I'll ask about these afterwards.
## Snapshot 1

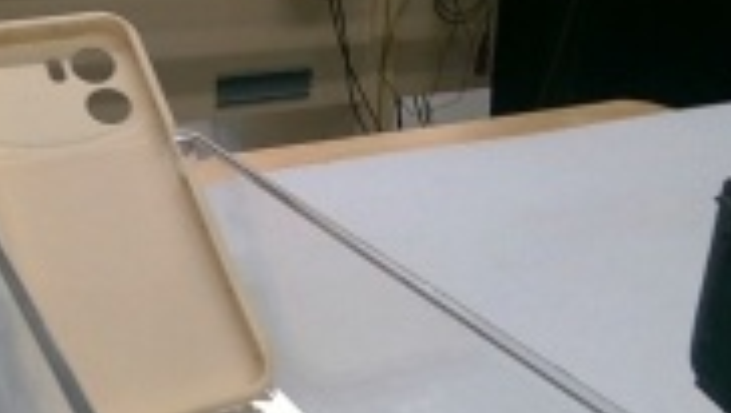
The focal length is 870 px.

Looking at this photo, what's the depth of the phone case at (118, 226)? around 307 mm
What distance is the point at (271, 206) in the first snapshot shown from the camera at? around 302 mm
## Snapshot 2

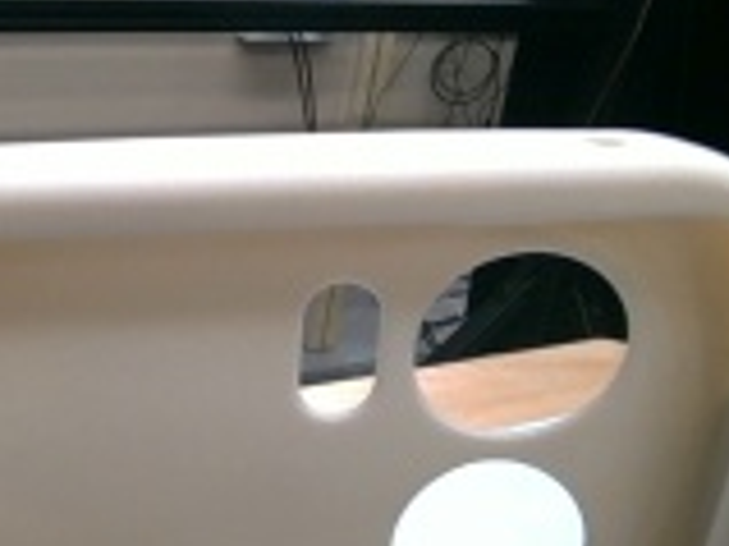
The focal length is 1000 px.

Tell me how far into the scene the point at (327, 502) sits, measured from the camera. around 81 mm
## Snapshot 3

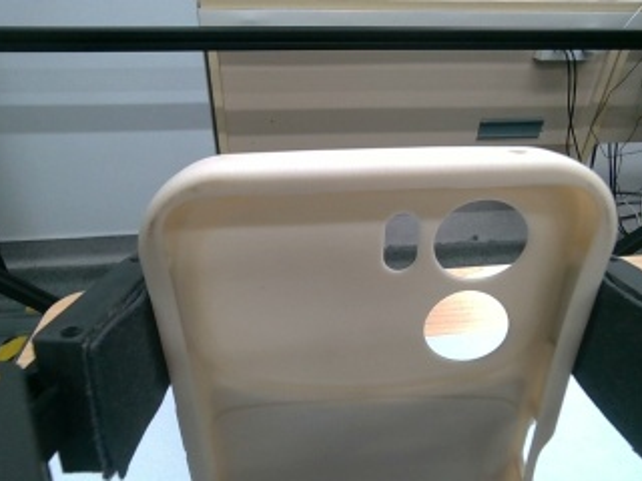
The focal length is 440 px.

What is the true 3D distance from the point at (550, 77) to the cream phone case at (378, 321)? around 1477 mm
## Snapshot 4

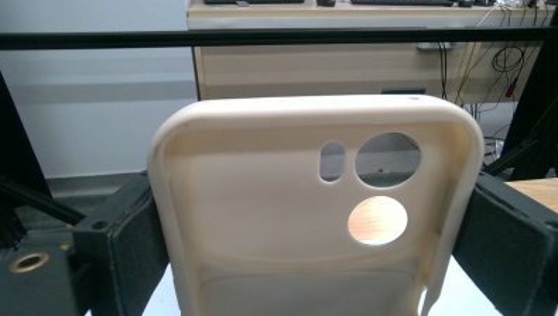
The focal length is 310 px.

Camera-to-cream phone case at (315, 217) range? around 81 mm
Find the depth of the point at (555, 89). around 1142 mm
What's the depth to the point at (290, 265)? around 87 mm
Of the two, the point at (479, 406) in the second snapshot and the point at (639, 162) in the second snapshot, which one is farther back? the point at (479, 406) in the second snapshot
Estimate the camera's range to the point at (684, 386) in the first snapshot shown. around 343 mm
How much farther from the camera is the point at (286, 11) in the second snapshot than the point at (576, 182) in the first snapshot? 665 mm
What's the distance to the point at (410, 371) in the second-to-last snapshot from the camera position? around 86 mm
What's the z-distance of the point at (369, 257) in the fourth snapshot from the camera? around 87 mm
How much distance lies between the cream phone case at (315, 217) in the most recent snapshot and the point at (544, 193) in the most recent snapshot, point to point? around 486 mm
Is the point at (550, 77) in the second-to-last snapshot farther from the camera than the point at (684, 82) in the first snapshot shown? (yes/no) no
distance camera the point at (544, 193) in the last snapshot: around 416 mm
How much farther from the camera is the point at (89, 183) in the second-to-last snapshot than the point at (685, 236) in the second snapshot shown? 1200 mm
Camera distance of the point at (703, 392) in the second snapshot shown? around 85 mm
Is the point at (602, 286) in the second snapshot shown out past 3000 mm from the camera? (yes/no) no
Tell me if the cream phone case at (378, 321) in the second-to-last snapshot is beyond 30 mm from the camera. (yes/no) yes
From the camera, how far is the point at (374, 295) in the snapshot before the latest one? around 79 mm
